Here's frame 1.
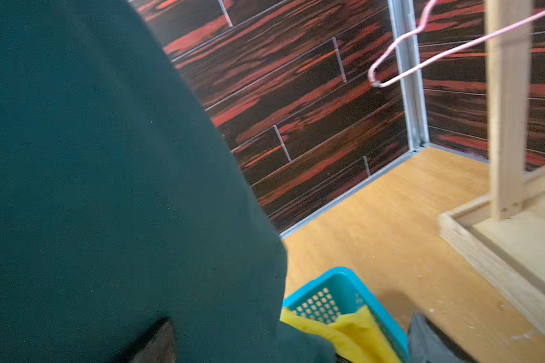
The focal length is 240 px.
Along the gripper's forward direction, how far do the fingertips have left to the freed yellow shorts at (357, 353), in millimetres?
around 112 mm
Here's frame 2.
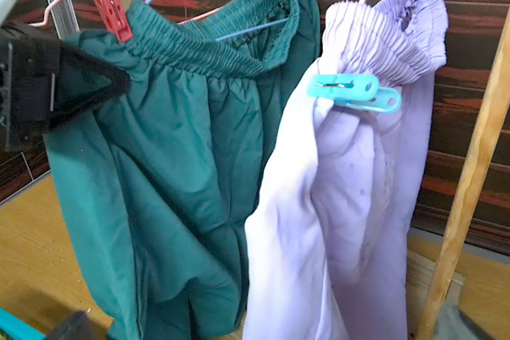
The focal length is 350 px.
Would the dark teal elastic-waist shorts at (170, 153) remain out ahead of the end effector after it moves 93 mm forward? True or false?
true
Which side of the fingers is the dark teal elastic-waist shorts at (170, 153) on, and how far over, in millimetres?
82 mm to the left
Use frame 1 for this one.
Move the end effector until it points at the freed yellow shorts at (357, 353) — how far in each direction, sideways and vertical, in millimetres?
83 mm to the right, 198 mm down
